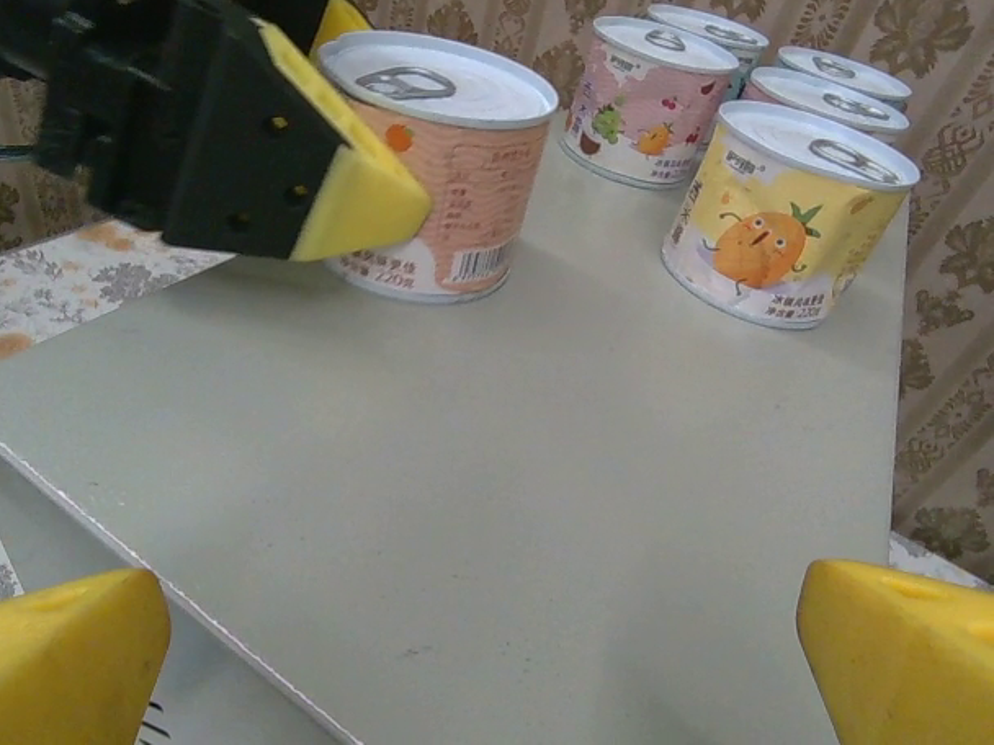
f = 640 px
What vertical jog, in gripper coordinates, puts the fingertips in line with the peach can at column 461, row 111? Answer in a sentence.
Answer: The up/down offset of the peach can at column 461, row 111 from the tool axis, in the end effector's frame, is 0.058 metres up.
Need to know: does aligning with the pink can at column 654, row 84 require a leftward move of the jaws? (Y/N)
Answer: N
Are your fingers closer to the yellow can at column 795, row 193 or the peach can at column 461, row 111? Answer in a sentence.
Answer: Of the two candidates, the yellow can at column 795, row 193 and the peach can at column 461, row 111, the one nearest the TCP is the peach can.
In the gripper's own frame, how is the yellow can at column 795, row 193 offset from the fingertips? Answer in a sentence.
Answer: Using the gripper's own axes, the move from the fingertips to the yellow can at column 795, row 193 is 0.109 metres right, 0.029 metres up and 0.149 metres forward.
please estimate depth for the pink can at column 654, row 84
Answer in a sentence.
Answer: From the lens, the pink can at column 654, row 84 is about 0.297 metres away.
